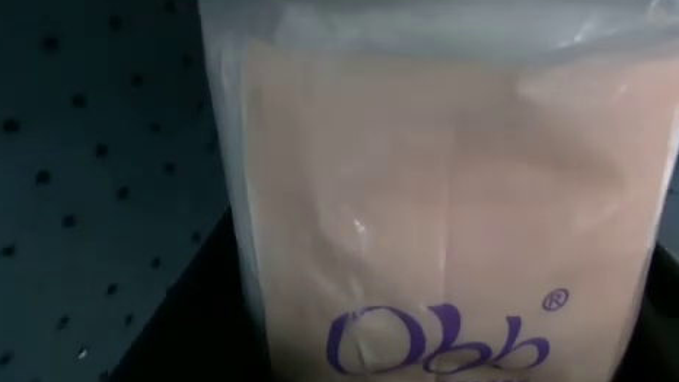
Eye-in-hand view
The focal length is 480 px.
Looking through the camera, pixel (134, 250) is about 27.1 centimetres away.
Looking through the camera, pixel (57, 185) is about 23.0 centimetres away.
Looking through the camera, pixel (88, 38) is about 21.4 centimetres away.
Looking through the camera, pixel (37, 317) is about 24.8 centimetres away.
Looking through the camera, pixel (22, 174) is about 21.8 centimetres away.
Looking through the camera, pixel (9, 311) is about 23.8 centimetres away.
